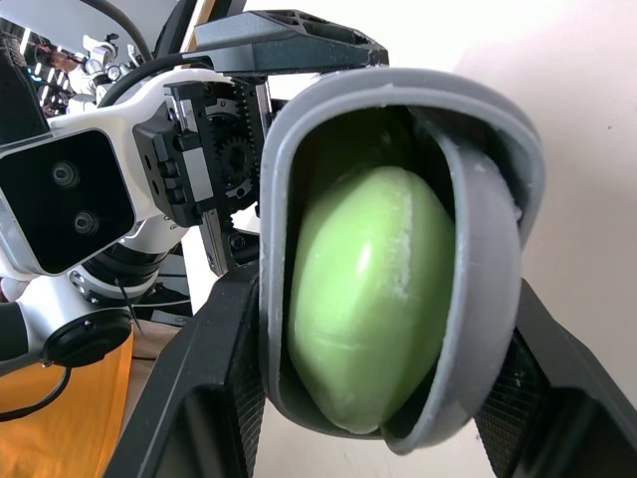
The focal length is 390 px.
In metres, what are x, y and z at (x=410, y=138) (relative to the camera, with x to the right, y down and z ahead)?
(0.016, -0.018, 0.069)

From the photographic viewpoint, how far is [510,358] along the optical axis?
0.208ft

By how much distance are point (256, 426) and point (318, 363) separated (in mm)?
18

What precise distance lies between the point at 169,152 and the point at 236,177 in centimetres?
2.7

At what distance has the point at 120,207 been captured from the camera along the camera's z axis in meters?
0.145

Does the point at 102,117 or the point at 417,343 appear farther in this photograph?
the point at 102,117

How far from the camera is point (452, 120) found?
0.062 metres

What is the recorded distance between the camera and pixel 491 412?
0.228 feet

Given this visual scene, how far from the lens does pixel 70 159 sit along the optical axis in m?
0.131

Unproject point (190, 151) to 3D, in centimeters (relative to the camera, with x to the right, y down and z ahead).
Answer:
(-4.6, -3.1, 13.6)

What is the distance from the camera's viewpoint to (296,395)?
71 millimetres

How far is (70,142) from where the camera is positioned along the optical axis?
0.131 m

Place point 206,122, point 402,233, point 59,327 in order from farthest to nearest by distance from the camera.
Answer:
point 59,327 > point 206,122 > point 402,233

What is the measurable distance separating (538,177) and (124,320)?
1.072 ft

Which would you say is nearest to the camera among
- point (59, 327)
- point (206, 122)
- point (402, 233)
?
point (402, 233)

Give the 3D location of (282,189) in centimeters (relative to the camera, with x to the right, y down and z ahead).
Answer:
(-0.6, -0.8, 6.0)

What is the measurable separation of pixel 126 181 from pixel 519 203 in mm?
135

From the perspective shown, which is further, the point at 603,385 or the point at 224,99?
the point at 224,99

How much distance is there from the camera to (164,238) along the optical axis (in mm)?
262

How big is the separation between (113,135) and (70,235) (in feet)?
0.129

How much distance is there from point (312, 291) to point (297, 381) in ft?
0.068

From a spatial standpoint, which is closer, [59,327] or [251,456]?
[251,456]

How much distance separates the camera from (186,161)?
0.445 ft
